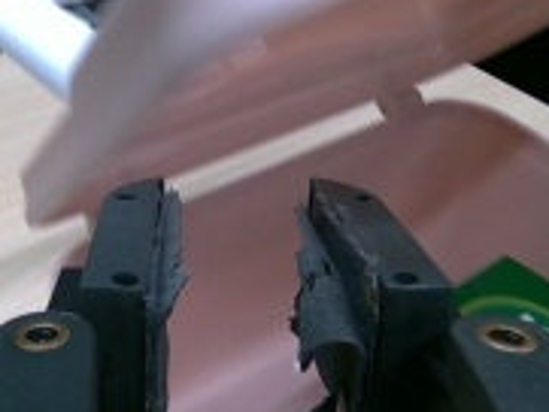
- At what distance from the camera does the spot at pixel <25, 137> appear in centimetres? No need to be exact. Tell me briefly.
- Close to 45 centimetres.
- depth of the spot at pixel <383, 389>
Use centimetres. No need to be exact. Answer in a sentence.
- It's about 8 centimetres away.
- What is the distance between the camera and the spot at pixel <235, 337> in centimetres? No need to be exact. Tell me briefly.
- Close to 31 centimetres.
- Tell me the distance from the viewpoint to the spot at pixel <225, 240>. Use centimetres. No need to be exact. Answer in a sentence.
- The camera is 27 centimetres from the spot at pixel <225, 240>.
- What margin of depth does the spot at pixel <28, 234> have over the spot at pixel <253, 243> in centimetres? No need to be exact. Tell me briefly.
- About 10 centimetres.
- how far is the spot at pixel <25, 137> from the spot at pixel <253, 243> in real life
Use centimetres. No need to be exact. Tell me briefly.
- Just about 25 centimetres.
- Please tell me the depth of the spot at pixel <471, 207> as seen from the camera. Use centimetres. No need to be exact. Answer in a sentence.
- Its depth is about 33 centimetres.
